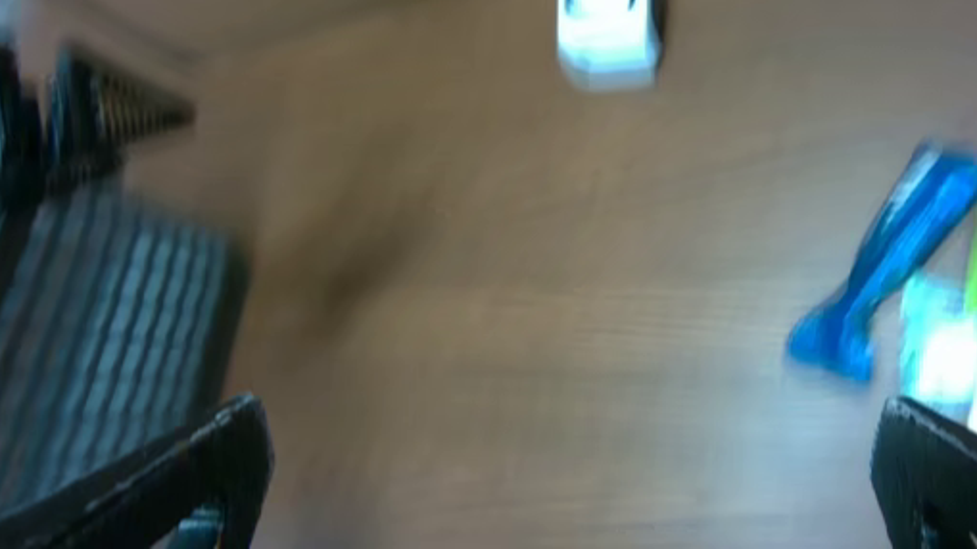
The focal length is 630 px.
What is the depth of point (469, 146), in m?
0.682
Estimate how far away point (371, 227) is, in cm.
70.3
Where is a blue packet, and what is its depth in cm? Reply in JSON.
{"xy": [933, 194], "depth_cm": 43.3}
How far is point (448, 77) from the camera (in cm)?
73.3
